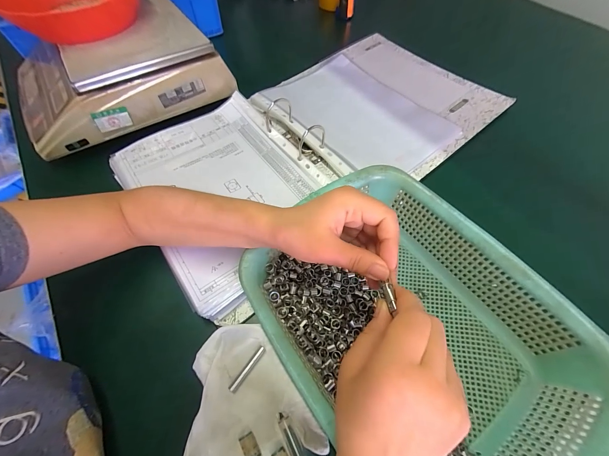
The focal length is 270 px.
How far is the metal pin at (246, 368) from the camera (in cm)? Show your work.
Edges: (264, 346), (230, 391)
Actual span ≈ 5.9 cm
Span in pixels = √((264 - 230)² + (391 - 346)²) = 56 px
Depth = focal length · actual span / span in pixels = 270 · 5.9 / 56 = 28.4 cm
